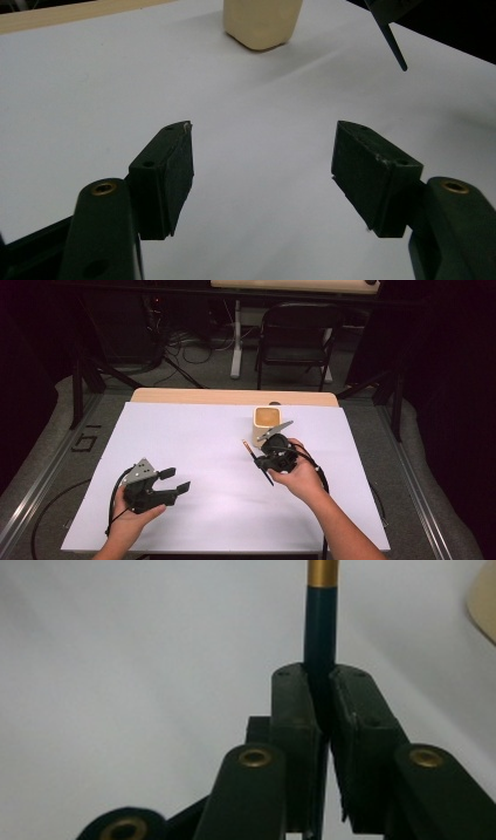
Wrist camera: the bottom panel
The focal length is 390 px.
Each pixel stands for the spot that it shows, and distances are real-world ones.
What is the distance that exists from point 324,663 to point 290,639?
14.0 cm

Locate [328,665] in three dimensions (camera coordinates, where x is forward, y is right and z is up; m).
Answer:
(0.083, 0.017, 0.008)

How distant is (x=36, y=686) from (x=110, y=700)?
4.5cm

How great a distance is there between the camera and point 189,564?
0.796ft

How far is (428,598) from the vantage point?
0.215 metres

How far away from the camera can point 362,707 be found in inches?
2.87

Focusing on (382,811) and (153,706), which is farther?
(153,706)

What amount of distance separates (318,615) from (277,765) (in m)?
0.032

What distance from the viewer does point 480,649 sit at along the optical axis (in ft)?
0.666

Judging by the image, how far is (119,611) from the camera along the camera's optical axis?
24.0 cm

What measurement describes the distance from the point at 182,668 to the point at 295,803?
16.1 centimetres

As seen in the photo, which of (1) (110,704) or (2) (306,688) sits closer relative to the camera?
(2) (306,688)

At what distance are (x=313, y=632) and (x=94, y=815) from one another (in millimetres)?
173

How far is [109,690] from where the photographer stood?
227 mm

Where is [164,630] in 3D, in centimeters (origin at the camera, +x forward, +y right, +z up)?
(23.2, -4.8, 4.1)

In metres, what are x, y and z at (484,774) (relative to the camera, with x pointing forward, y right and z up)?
(0.186, 0.118, -0.037)

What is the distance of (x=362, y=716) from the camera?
70mm

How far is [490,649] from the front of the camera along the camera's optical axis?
20.2 centimetres

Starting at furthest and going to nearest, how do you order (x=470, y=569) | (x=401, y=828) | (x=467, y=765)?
(x=470, y=569) > (x=467, y=765) > (x=401, y=828)

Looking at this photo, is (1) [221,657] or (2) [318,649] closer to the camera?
(2) [318,649]

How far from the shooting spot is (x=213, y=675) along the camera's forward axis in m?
0.221

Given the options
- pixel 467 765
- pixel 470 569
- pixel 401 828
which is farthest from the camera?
pixel 470 569
